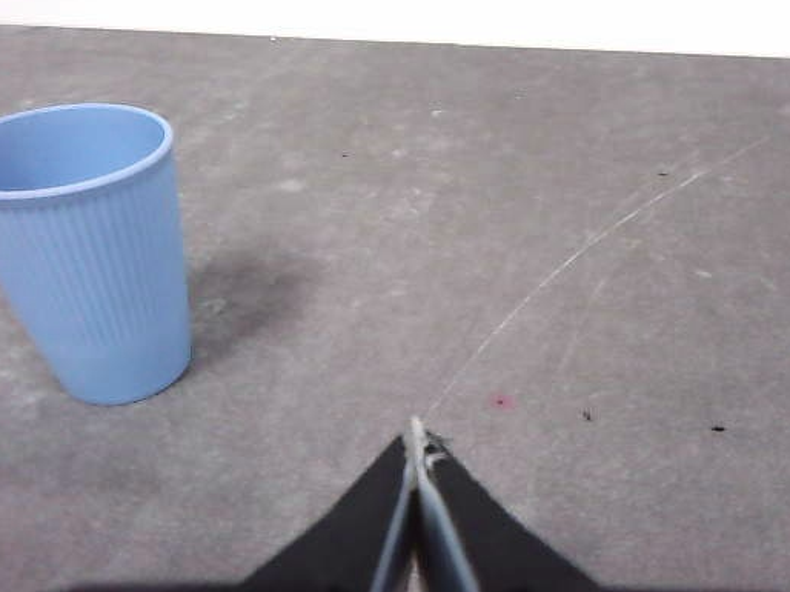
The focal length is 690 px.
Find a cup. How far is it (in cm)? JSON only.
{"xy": [74, 252], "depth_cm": 24.1}
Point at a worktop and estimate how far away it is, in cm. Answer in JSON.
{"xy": [650, 260], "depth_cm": 38.2}
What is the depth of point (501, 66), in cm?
64.6
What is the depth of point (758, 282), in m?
0.364
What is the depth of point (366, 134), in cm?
52.3
